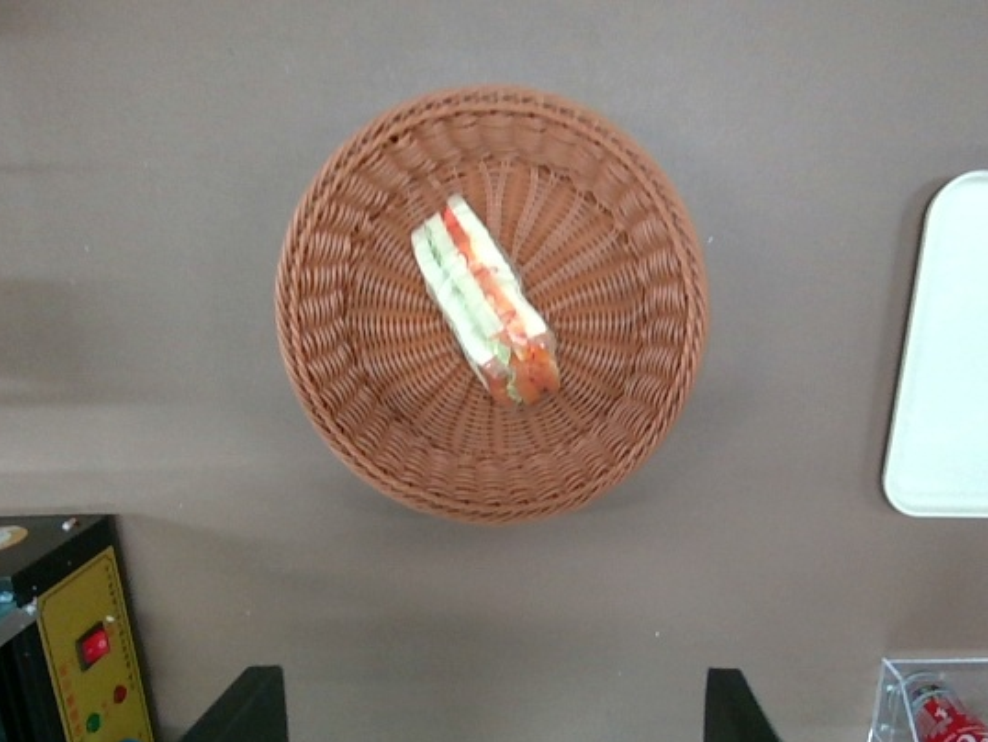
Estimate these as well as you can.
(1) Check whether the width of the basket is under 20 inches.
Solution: yes
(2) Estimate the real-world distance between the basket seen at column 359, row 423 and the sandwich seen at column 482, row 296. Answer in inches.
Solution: 5.9 inches
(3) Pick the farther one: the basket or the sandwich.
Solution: the basket
